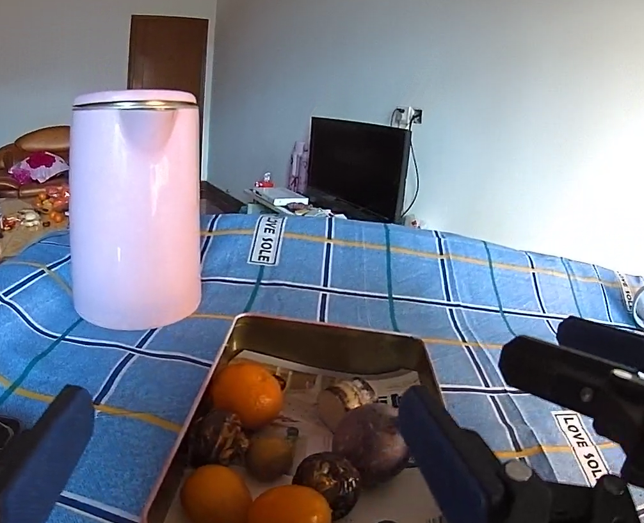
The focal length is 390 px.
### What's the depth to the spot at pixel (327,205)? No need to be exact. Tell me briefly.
218cm from the camera.

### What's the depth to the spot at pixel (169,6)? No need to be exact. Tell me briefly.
344cm from the camera.

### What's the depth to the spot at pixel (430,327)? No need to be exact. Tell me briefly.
41cm from the camera.

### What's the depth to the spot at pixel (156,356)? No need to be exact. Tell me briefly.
29cm from the camera.

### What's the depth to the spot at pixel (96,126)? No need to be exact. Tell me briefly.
27cm from the camera.

